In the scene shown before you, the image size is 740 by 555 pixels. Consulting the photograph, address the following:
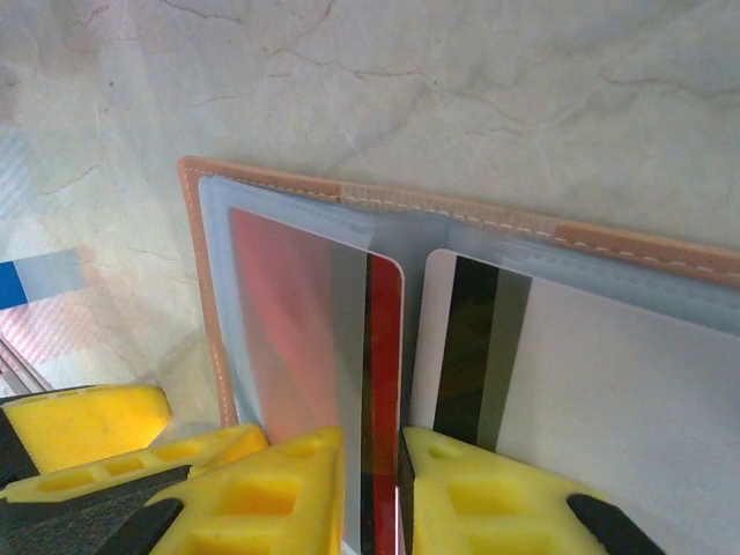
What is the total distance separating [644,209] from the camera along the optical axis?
0.209 ft

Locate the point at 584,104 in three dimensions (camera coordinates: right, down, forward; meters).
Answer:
(0.032, -0.025, 0.065)

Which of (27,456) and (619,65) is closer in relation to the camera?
(619,65)

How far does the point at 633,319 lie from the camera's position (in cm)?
6.2

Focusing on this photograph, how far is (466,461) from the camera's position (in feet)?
0.240

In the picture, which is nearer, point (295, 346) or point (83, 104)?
point (295, 346)

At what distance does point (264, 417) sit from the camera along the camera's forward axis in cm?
12.5

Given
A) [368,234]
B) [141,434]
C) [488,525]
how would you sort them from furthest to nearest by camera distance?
1. [141,434]
2. [368,234]
3. [488,525]

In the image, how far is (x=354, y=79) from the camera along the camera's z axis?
0.090 metres

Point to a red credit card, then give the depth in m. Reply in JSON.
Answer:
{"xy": [306, 325], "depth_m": 0.098}

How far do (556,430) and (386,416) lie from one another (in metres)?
0.032

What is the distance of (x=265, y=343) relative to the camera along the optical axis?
11.2cm

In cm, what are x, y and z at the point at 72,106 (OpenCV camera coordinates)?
(-11.8, -7.0, 18.2)

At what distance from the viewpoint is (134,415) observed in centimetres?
19.5

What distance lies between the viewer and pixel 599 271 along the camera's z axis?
0.217 ft

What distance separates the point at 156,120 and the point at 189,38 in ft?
0.106

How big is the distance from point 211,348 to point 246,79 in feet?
0.282

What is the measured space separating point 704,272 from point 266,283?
0.267 feet
